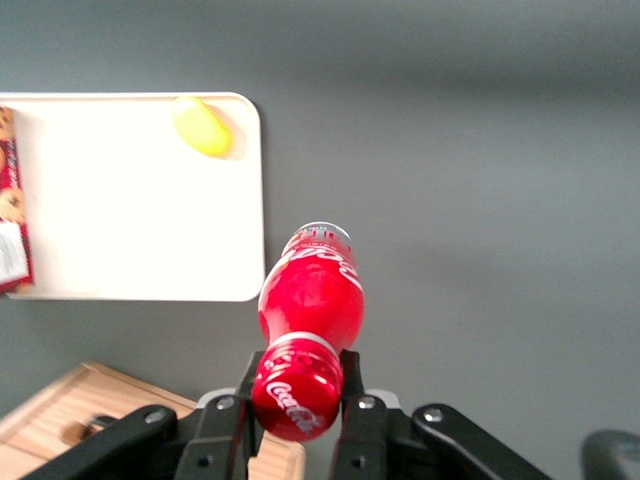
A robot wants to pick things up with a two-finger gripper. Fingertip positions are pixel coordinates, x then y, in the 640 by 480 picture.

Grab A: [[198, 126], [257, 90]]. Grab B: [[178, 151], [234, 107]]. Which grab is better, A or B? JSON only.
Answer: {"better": "B", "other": "finger_hits_object"}

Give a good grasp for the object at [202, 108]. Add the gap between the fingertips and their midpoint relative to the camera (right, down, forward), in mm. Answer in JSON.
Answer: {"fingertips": [[186, 149], [225, 110]], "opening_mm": 68, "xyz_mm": [-145, -135, 467]}

